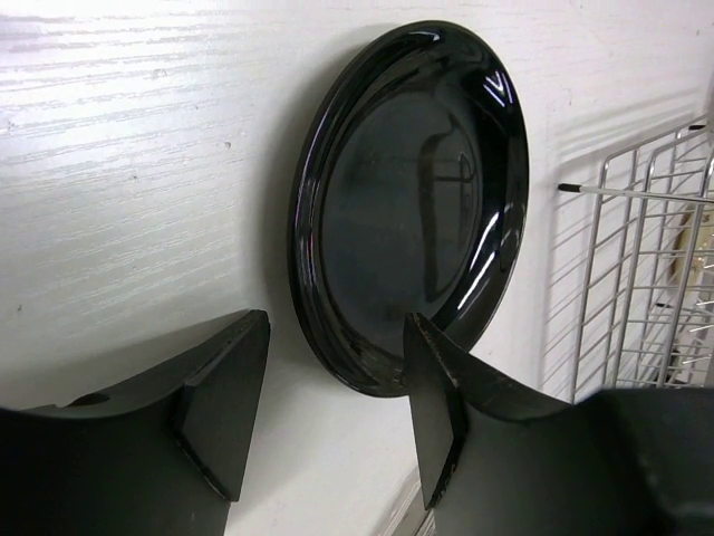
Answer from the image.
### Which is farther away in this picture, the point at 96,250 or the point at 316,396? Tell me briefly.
The point at 316,396, by depth.

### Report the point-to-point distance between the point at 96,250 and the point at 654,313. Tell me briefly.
About 68.3cm.

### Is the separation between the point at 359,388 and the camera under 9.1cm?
No

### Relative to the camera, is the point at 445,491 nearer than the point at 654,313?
Yes

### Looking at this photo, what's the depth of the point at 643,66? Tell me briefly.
I'd estimate 36.2cm.

